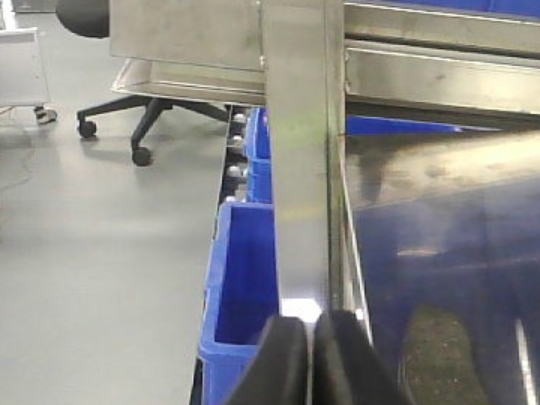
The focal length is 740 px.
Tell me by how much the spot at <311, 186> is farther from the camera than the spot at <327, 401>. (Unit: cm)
about 52.3 centimeters
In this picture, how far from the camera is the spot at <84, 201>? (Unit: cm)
about 226.9 centimeters
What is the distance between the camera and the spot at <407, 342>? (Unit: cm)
about 35.0 centimeters
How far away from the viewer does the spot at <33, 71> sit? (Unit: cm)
about 274.7 centimeters
